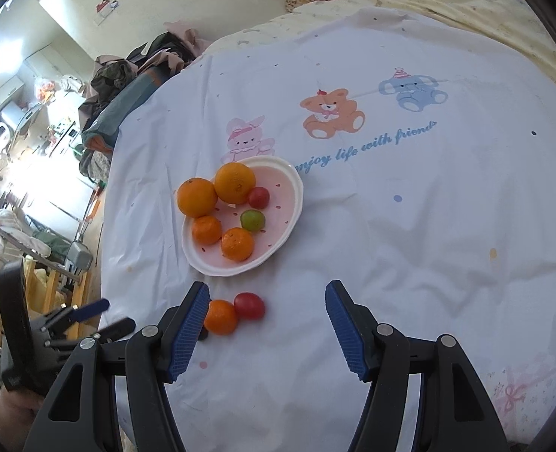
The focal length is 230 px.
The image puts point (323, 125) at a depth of 34.6 cm.
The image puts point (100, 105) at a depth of 62.5 cm.
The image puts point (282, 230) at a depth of 29.1 cm.
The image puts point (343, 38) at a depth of 47.9 cm.
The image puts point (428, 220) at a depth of 21.5 cm.
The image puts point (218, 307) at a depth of 24.7 cm.
